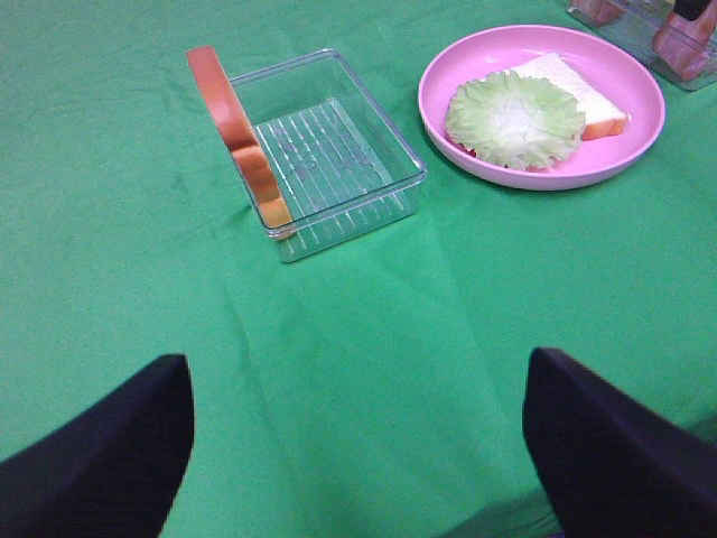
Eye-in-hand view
from the fingertips, is the toy bread slice at pixel <606, 120> under 0.9 m away
True or false? true
